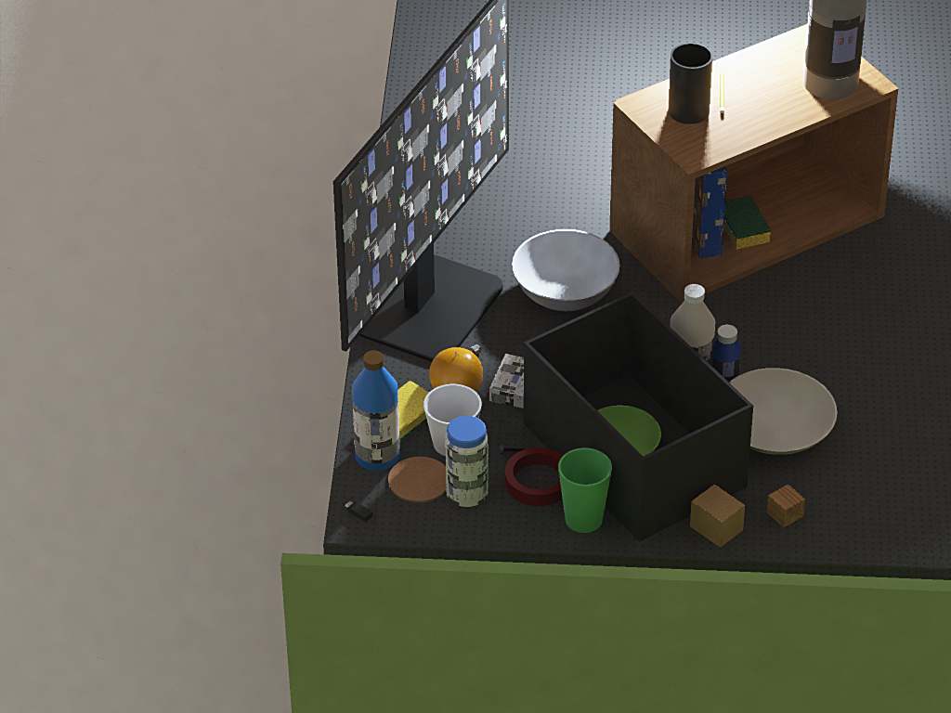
Measured from the camera, the sponge at (745, 223) is 4.93 m away.
The direct distance between the sponge at (745, 223) and the bowl at (566, 268) works out to 0.30 m.
The bowl at (566, 268) has a width of 0.17 m.
